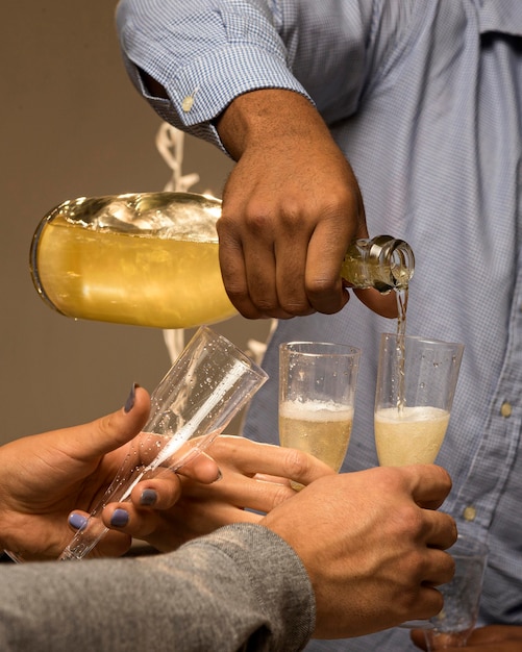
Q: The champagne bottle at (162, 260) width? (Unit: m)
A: 0.097 meters wide.
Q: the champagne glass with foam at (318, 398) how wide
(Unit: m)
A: Around 0.049 meters, I'd say.
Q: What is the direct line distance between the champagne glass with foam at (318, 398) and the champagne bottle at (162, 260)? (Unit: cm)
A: Around 16.8 centimeters.
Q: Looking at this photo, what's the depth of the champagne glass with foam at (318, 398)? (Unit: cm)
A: The champagne glass with foam at (318, 398) sits about 90.7 centimeters away.
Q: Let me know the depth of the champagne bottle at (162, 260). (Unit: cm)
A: About 99.5 centimeters.
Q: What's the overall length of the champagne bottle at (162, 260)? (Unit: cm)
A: It comes to about 27.4 centimeters.
